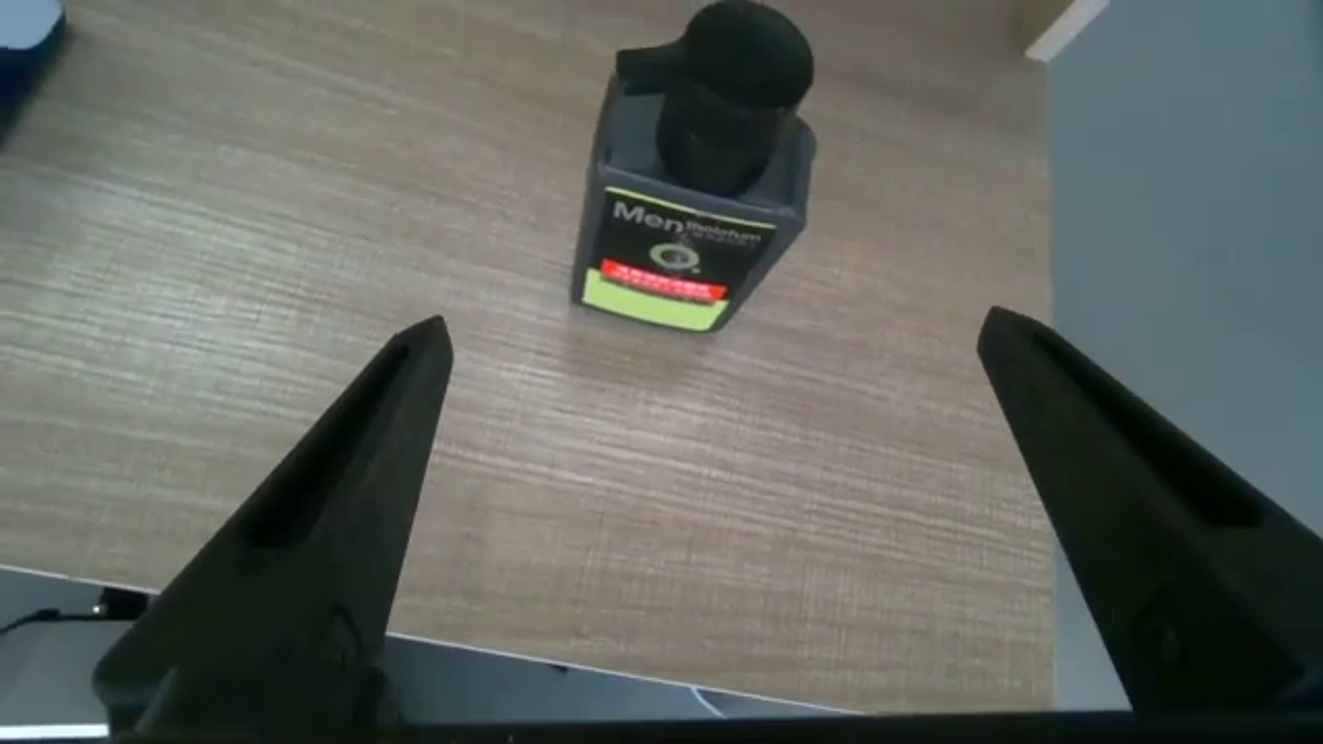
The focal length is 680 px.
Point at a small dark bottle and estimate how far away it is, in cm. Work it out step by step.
Location: (695, 199)
Endpoints: (594, 147), (808, 178)
Span in the image = sqrt((808 - 594)**2 + (178 - 147)**2) = 216 px
Real span ~ 5.7 cm
Depth = focal length * real span / span in the image = 680 * 5.7 / 216 = 17.9 cm
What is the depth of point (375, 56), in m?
0.295
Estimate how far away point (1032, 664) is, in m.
0.274
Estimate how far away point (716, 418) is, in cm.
27.6
